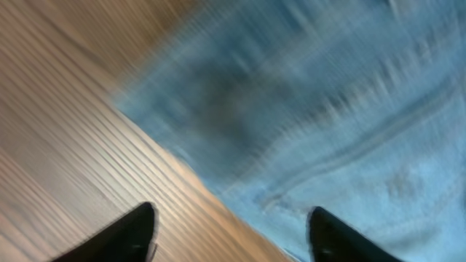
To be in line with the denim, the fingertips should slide 5.1 cm right.
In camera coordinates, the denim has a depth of 19.1 cm.
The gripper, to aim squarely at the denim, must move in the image up.
